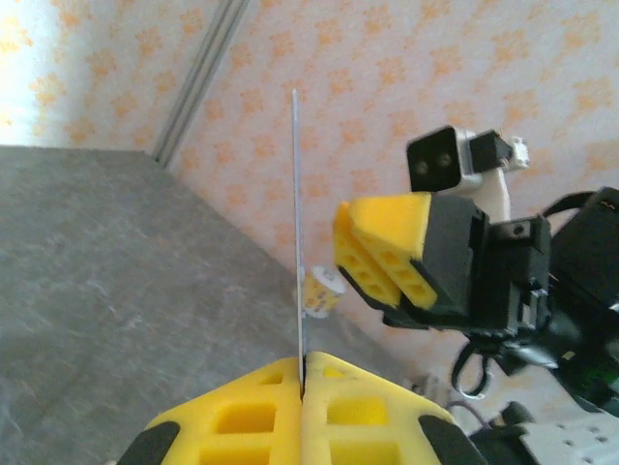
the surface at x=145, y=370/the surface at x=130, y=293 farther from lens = the surface at x=130, y=293
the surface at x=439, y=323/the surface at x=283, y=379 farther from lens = the surface at x=439, y=323
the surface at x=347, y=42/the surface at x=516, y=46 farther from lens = the surface at x=347, y=42
